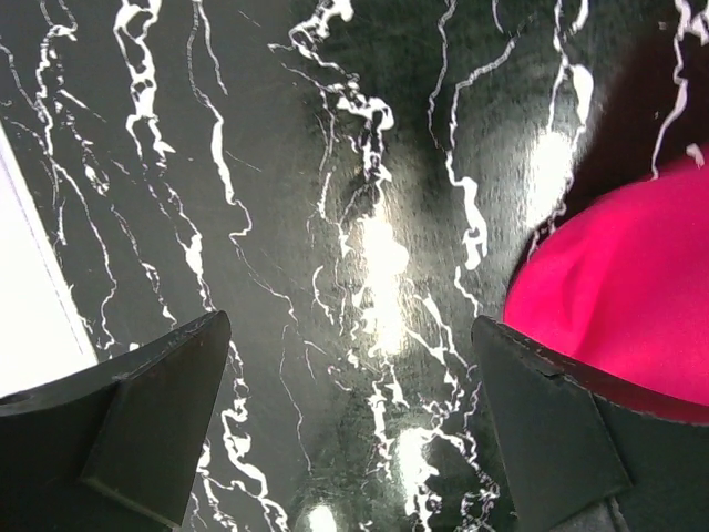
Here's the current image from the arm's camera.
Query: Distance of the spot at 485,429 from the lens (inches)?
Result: I'd say 11.4 inches.
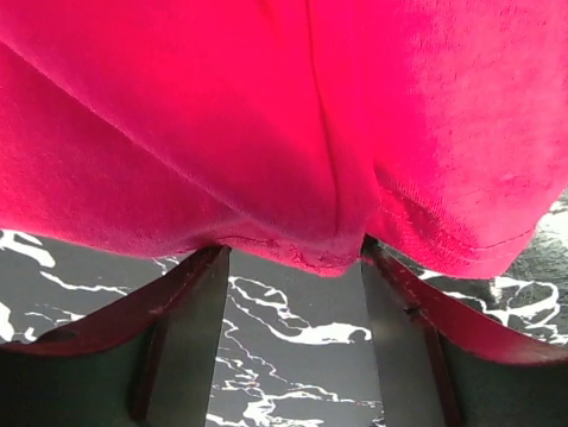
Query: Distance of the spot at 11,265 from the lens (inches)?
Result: I'd say 6.5 inches.
